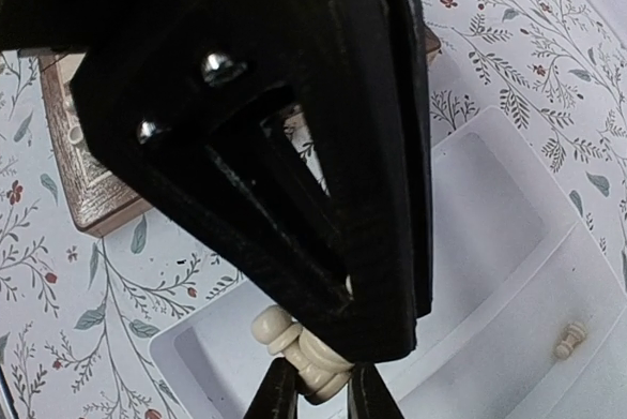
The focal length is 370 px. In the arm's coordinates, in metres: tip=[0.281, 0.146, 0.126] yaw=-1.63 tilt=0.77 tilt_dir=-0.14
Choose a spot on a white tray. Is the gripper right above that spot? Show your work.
White tray: pixel (521, 269)
Going straight down, the gripper lands at: (322, 370)
Error right in the image ≈ 0.151 m
Error up in the image ≈ 0.032 m
Image right, in the arm's axes = (cos(yaw), sin(yaw)) = (cos(-1.63), sin(-1.63)) = (-0.059, -0.998)
Image up, in the arm's axes = (-sin(yaw), cos(yaw)) = (0.998, -0.059)
Move = error right · image right + error up · image up = 0.151 · (-0.059, -0.998) + 0.032 · (0.998, -0.059) = (0.023, -0.153) m
Target = tip + move = (0.281, 0.146) + (0.023, -0.153) = (0.304, -0.007) m
Length of the move = √(0.023² + (-0.153)²) = 0.155 m
Lined up (within 0.02 m)? 0.155 ≥ 0.02, so no
